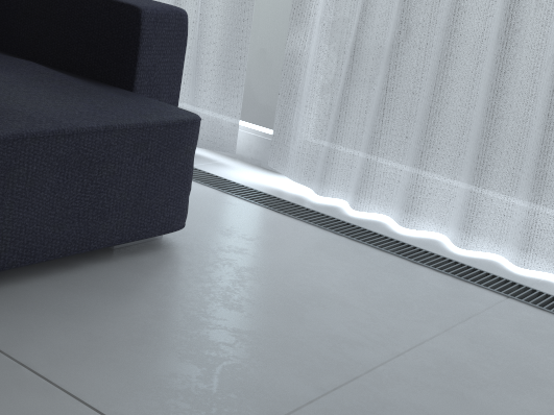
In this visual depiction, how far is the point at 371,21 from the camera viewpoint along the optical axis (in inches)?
96.3

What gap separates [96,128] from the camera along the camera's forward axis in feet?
5.80

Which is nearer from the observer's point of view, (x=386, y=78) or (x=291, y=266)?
(x=291, y=266)

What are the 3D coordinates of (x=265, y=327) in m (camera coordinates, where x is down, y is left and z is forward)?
(0.22, 0.02, 1.73)

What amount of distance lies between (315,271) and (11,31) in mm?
1059

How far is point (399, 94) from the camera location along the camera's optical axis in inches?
95.1

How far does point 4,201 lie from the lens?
5.40 ft

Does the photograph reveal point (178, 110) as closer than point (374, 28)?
Yes

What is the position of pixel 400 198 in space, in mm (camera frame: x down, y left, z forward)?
(-25, -328, 2470)

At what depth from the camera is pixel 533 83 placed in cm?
223

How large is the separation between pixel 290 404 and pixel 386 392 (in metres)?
0.18

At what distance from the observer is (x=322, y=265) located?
2105 mm

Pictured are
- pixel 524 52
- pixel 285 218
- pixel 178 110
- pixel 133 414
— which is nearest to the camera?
pixel 133 414

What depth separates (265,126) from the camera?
2.90 m

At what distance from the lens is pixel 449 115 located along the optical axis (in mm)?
2349

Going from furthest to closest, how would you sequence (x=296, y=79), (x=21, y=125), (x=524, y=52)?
(x=296, y=79), (x=524, y=52), (x=21, y=125)

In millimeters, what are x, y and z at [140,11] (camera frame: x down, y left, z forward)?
(-459, 322, 2133)

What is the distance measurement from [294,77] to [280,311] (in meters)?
1.00

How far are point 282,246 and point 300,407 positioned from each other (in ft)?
2.46

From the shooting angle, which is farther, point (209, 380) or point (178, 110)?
point (178, 110)

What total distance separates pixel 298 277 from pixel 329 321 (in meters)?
0.22

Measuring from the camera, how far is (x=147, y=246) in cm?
204

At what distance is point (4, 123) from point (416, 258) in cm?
105
